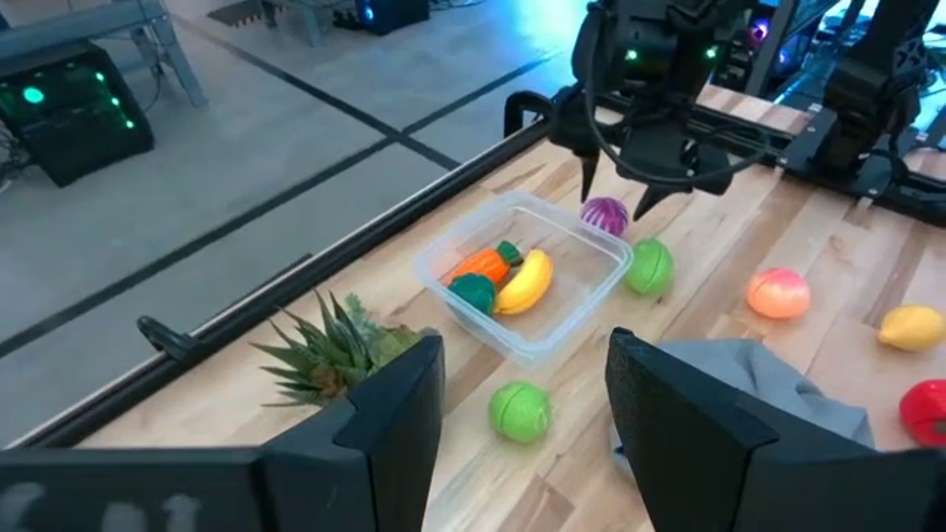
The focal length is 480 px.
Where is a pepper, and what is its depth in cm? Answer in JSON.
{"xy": [491, 263], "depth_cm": 51.0}
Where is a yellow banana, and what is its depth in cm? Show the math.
Location: (521, 294)
Opposite edges: (506, 314), (548, 257)
Size in the image = √((548 − 506)² + (314 − 257)²) = 71 px
True size ≈ 7.8 cm
Distance from the camera = focal length × true size ÷ size in the image = 480 × 7.8 ÷ 71 = 52.7 cm
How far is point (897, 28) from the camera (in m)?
0.49
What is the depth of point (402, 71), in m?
2.89
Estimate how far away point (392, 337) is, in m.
0.40
